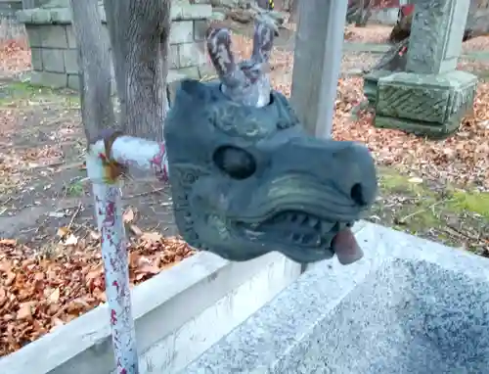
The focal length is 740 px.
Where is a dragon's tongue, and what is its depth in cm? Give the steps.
Location: (346, 247)
Edges: (340, 231), (352, 262)
Apparent size = √((352 − 340)² + (262 − 231)²) = 33 px
Actual size ≈ 5.0 cm
Distance from the camera = focal length × actual size ÷ apparent size = 740 × 5.0 ÷ 33 = 112.1 cm
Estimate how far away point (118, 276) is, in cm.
123.3
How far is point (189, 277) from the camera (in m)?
1.559
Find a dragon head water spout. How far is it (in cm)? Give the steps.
Location: (260, 167)
Edges: (182, 81), (344, 261)
Apparent size = √((344 − 182)² + (261 − 81)²) = 242 px
Actual size ≈ 35.7 cm
Distance from the camera = focal length × actual size ÷ apparent size = 740 × 35.7 ÷ 242 = 109.2 cm
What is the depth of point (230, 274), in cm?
163.4
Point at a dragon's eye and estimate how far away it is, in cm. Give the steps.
Location: (235, 162)
Edges: (214, 153), (255, 170)
Apparent size = √((255 − 214)² + (170 − 153)²) = 44 px
Actual size ≈ 6.6 cm
Distance from the camera = focal length × actual size ÷ apparent size = 740 × 6.6 ÷ 44 = 111.0 cm
